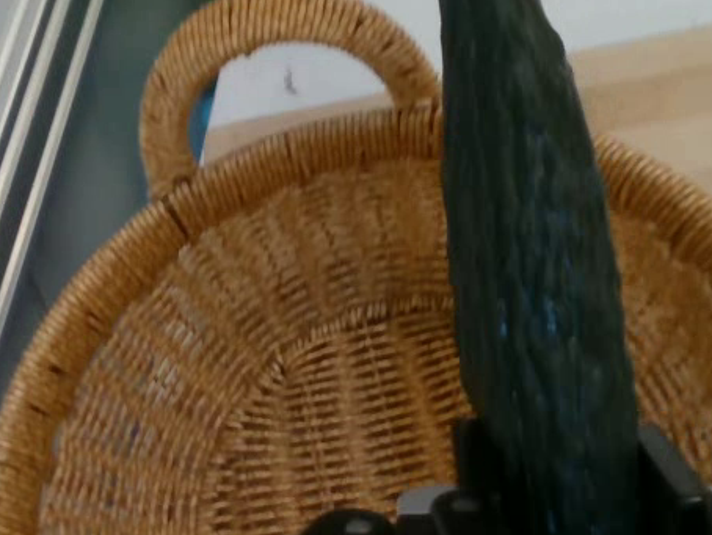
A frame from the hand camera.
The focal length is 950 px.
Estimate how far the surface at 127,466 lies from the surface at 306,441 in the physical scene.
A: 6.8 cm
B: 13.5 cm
A
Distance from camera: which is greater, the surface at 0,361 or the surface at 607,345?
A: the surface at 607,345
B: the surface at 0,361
B
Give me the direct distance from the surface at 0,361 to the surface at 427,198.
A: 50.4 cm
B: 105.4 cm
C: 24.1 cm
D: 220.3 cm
C
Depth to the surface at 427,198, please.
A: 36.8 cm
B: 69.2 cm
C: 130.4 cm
A
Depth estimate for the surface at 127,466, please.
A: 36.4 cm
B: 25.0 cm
A
